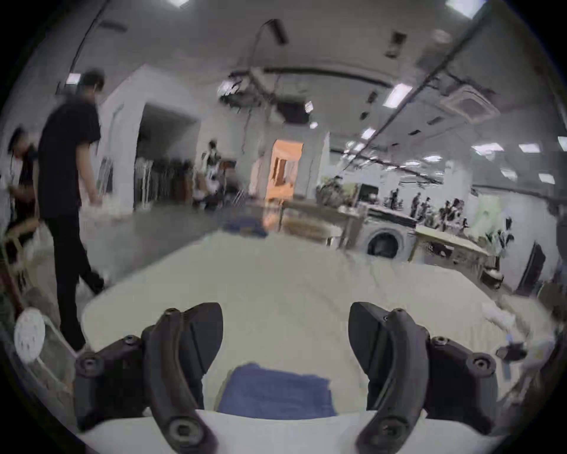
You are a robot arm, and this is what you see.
1. The spot at pixel (388, 243) further away than the spot at pixel (187, 139)?
no
2. The spot at pixel (344, 342) further away than the spot at pixel (220, 139)?
no
3. The spot at pixel (178, 187) further away than the spot at pixel (416, 243)?
yes
